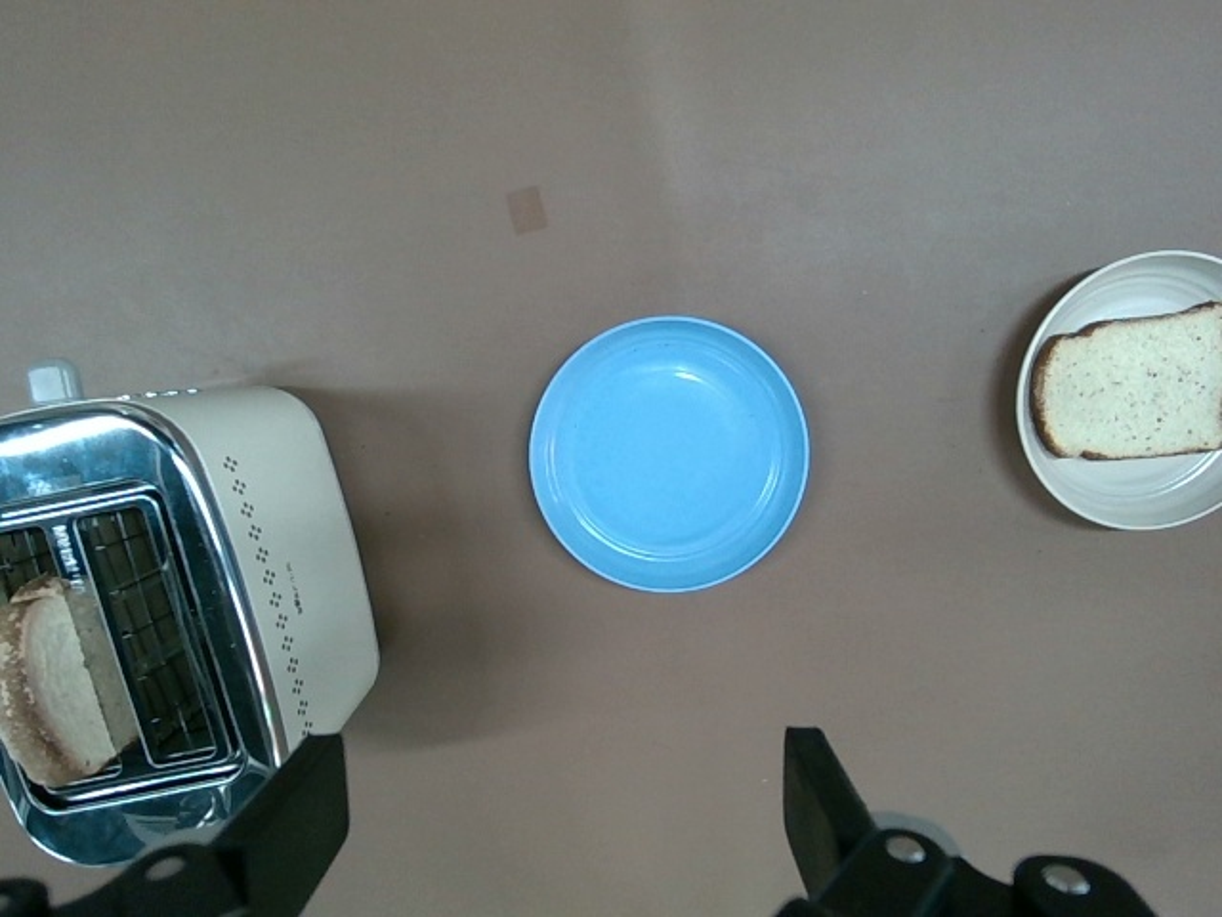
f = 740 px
To drag the toaster @ <188, 505> away from the centre of the photo, which way should it be pulled, left or right?
Answer: left
Were this image turned on its side counterclockwise, would the toaster @ <188, 505> be shown below or above the bread slice @ <1127, 386>?
Answer: below
